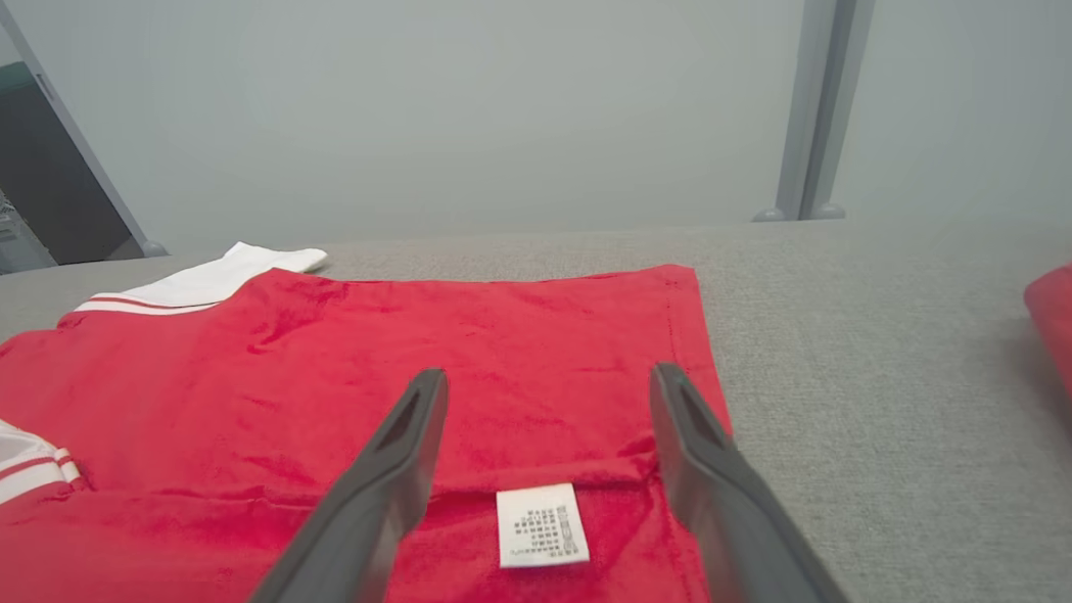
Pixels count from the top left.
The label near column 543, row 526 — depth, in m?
0.164 meters

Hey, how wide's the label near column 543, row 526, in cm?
2.7 centimeters

